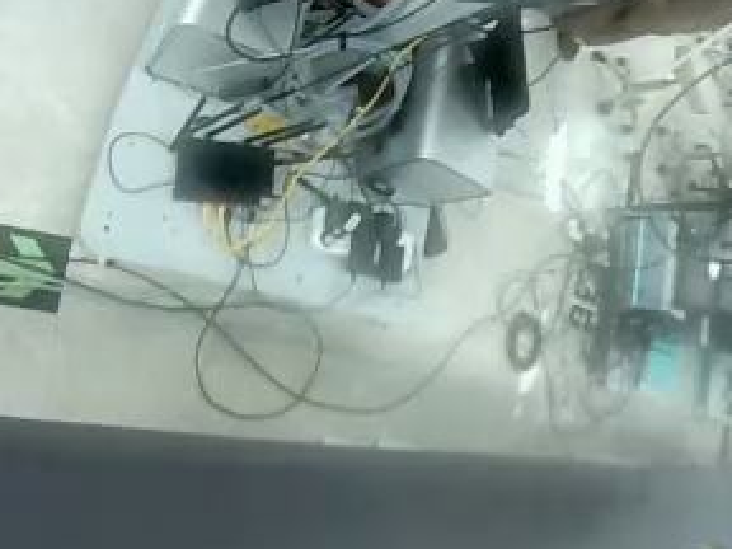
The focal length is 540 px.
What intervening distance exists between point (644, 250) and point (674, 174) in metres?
1.057

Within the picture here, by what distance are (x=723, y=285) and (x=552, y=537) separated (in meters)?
1.938

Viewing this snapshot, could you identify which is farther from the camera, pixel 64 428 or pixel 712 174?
pixel 712 174

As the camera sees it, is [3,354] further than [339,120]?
No

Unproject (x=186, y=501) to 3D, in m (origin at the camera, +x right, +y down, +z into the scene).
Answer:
(-0.123, 0.144, 0.319)

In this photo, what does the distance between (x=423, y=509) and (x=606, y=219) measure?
6.610 ft

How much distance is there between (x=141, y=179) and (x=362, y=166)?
0.497m

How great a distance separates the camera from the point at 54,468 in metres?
0.269

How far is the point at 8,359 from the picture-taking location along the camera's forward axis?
85.4 cm

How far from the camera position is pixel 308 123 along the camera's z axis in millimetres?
1070

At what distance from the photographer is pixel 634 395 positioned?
2.097 m

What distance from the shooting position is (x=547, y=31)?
6.468 ft

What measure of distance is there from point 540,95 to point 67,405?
1832 mm

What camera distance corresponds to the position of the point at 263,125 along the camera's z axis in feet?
3.543

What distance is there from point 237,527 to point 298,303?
2.675 feet

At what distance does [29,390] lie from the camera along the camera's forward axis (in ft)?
2.853

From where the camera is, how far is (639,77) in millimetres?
2491

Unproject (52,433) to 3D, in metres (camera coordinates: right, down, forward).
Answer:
(-0.193, 0.083, 0.275)

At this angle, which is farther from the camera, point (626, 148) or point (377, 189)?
point (626, 148)

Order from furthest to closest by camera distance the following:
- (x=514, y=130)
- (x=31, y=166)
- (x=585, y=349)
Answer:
(x=585, y=349) → (x=514, y=130) → (x=31, y=166)

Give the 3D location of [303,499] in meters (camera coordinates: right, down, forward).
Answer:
(-0.049, 0.165, 0.373)

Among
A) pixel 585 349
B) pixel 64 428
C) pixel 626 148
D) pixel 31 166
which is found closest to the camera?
pixel 64 428

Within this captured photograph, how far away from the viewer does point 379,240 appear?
1.209 m
